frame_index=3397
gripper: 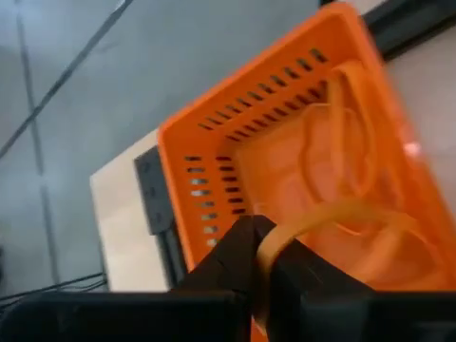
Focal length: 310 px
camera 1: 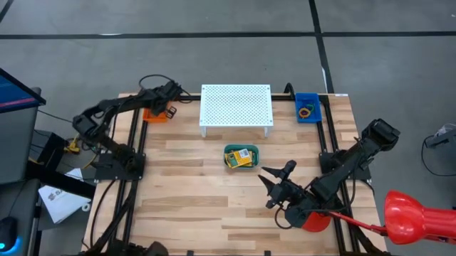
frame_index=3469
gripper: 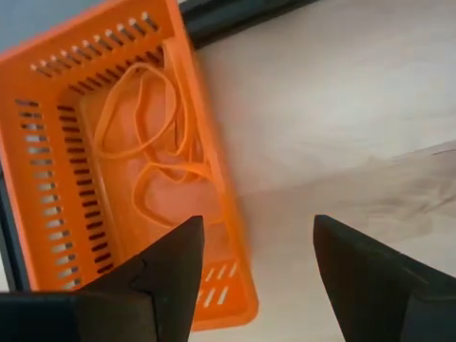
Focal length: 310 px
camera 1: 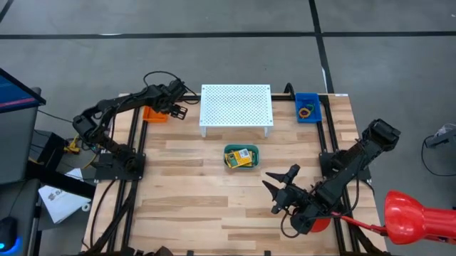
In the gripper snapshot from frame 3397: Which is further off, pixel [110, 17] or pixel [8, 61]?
Pixel [8, 61]
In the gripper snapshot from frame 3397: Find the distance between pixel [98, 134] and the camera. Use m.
Around 1.85 m
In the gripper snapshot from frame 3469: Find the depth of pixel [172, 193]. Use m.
Around 0.20 m
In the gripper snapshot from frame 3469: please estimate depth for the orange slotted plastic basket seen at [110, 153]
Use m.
Around 0.20 m
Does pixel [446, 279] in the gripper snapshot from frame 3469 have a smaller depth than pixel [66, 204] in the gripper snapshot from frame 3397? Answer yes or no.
Yes
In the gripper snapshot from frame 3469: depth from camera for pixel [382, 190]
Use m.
Around 0.16 m
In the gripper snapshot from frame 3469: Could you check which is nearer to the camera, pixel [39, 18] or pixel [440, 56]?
Pixel [440, 56]
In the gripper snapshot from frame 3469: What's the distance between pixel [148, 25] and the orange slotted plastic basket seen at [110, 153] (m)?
Around 0.09 m
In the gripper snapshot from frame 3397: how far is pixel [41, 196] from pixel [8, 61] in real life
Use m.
Around 1.46 m
